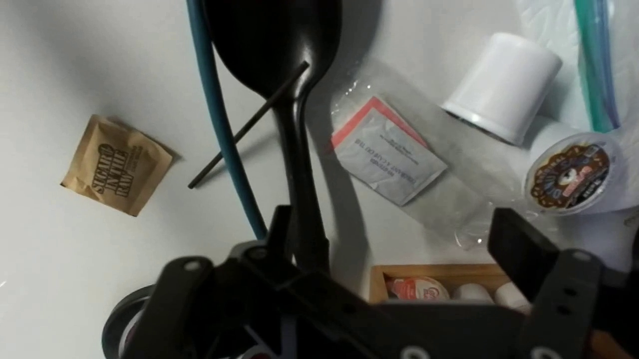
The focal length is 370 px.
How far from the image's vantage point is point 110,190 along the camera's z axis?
23.7cm

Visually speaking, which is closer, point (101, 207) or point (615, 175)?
point (615, 175)

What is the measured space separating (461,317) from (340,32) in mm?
144

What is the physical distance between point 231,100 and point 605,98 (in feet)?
0.697

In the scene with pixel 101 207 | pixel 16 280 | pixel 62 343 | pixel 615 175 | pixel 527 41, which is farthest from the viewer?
pixel 62 343

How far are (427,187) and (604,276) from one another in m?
0.137

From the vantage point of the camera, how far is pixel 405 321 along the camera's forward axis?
8.7cm

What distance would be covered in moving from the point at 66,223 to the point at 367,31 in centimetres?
23.8

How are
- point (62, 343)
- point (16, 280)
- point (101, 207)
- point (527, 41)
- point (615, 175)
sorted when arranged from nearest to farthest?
1. point (527, 41)
2. point (615, 175)
3. point (101, 207)
4. point (16, 280)
5. point (62, 343)

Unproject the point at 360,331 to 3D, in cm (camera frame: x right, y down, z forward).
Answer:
(0.8, 3.1, 7.6)

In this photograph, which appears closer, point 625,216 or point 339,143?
point 339,143

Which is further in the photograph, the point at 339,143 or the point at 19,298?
the point at 19,298

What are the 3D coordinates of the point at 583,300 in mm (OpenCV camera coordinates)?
(63, 29, 88)

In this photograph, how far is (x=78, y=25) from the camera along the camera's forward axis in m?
0.193

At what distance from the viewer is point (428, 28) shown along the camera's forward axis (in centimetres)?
19.7

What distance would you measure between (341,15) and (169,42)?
0.094 m

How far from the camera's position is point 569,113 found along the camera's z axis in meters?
0.217

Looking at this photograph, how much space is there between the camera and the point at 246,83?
7.50 inches

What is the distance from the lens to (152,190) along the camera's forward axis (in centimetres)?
24.3

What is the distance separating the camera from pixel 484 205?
253 mm

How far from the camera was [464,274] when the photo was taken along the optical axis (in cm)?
27.2

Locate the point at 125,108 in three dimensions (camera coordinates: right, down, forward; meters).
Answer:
(-0.116, -0.043, 0.216)

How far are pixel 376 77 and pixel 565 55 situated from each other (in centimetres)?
10.4
